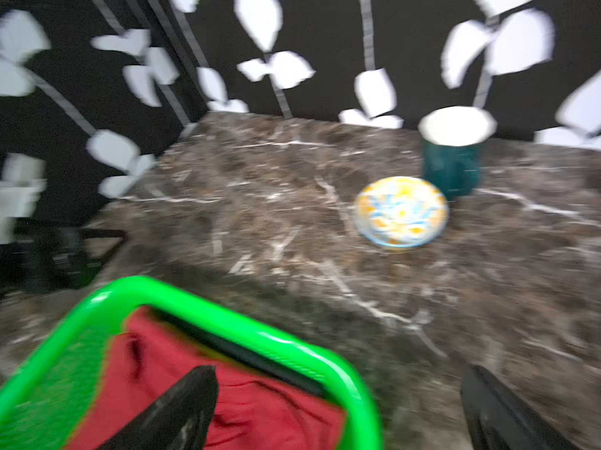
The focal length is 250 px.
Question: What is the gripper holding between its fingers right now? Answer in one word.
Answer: Nothing

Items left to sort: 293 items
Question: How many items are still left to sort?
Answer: There are 293 items left to sort.

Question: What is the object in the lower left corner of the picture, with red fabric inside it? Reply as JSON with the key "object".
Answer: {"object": "green basket"}

Question: How far away along the pointing direction is the spot located at 243,347 from the gripper fingertips?
Answer: 0.116 meters

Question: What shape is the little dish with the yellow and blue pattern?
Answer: The patterned dish is round.

